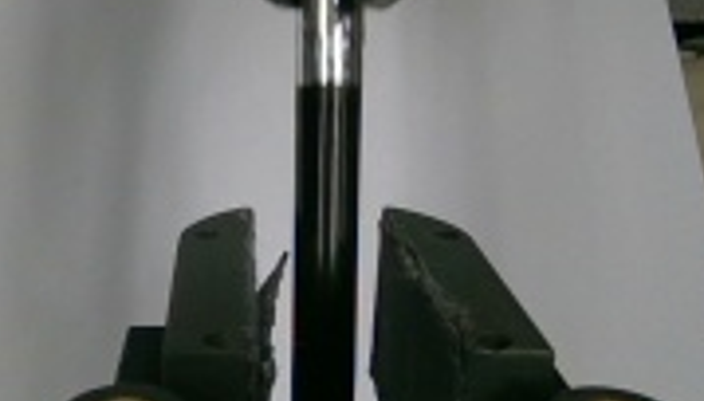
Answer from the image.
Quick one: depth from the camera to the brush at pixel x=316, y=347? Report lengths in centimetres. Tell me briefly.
Maybe 9.1 cm.
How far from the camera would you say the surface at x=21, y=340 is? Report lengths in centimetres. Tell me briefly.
Roughly 18.6 cm.
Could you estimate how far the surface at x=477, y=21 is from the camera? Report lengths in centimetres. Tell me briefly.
Approximately 23.5 cm.
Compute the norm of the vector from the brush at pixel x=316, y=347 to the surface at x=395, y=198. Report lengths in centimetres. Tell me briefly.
The distance is about 12.2 cm.
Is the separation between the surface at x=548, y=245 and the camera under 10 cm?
no
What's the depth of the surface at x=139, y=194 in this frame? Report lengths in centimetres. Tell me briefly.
That's 20.4 cm.
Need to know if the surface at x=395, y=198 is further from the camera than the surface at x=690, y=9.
no
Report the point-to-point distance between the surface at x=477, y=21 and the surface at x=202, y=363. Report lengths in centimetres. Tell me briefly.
Estimated: 17.7 cm.
